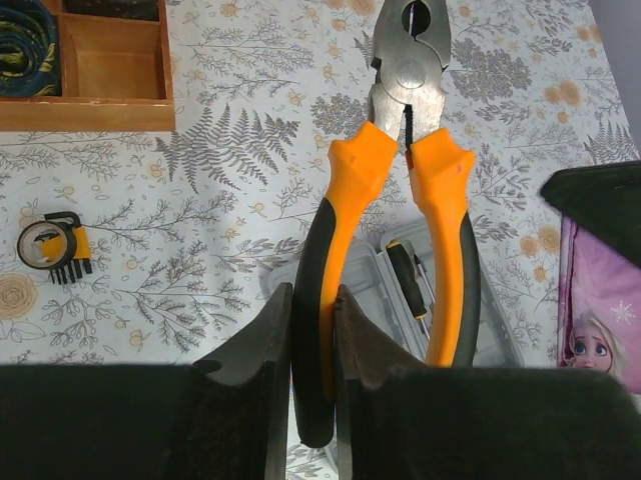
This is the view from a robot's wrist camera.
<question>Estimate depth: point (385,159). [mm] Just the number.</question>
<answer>118</answer>
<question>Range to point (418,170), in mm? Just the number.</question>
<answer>118</answer>
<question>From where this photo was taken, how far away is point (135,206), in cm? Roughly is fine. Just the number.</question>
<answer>37</answer>
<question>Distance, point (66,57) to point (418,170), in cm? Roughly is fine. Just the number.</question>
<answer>37</answer>
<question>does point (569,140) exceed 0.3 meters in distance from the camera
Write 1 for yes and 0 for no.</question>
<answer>1</answer>
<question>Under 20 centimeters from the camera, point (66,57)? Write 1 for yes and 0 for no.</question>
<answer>0</answer>
